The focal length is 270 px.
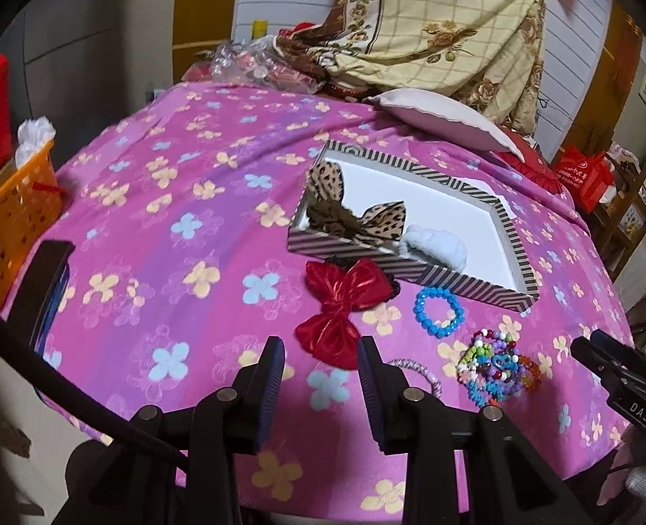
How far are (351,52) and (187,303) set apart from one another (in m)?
1.006

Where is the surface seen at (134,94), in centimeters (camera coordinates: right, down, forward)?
(-111.6, -102.6, 106.2)

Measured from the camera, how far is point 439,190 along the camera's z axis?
1.404 feet

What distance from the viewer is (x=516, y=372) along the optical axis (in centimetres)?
22.3

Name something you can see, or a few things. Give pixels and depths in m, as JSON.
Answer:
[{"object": "striped shallow cardboard box", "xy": [413, 270], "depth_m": 0.271}, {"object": "shiny red fabric bow", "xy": [341, 305], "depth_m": 0.234}, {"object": "pink flowered bed cover", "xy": [169, 227], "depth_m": 0.280}]

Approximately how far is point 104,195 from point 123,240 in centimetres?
12.2

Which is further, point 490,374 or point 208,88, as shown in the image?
point 208,88

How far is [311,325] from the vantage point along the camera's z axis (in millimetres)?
218

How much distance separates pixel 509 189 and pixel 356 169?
450 mm

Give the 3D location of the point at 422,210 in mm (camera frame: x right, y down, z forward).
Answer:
(151, -80, 382)

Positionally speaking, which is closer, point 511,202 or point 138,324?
point 138,324

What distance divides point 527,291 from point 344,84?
86.2 cm

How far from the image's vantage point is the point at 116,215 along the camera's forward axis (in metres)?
0.271

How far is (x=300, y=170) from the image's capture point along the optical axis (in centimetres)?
39.9

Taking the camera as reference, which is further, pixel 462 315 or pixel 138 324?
pixel 462 315

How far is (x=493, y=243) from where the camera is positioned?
1.217ft

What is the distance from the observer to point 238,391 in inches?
2.98

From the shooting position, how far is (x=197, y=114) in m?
0.498
